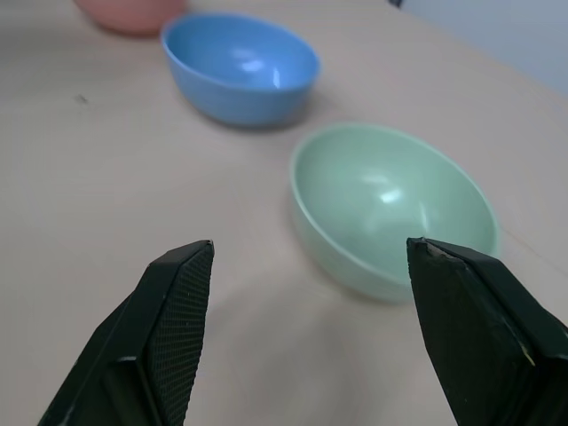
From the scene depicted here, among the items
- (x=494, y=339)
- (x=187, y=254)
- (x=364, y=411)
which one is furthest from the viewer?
(x=364, y=411)

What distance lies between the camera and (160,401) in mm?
63

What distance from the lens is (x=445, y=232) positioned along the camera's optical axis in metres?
0.238

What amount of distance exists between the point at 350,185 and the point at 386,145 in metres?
0.039

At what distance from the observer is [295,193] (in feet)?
0.627

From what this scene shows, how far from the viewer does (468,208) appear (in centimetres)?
23.7

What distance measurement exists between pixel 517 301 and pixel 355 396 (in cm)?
12.0

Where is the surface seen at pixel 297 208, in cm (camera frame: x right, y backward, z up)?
(1.0, -19.3, 0.3)

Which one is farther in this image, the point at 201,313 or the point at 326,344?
the point at 326,344

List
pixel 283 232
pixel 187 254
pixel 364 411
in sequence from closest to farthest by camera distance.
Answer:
pixel 187 254 → pixel 364 411 → pixel 283 232

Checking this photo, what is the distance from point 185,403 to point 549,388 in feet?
0.222

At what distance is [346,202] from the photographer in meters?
0.249

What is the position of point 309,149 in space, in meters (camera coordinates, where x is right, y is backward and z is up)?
(0.019, -0.227, 0.041)

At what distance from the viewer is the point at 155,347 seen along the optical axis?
0.061 metres

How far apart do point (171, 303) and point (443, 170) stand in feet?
0.786

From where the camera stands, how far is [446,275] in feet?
0.254

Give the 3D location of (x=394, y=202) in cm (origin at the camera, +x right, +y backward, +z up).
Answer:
(8.4, -25.5, 0.7)

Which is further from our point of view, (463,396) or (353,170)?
(353,170)

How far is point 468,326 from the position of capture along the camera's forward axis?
2.70 inches

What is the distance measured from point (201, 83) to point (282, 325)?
0.175m

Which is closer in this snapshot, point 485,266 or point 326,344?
point 485,266

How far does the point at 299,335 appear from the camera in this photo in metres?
0.182
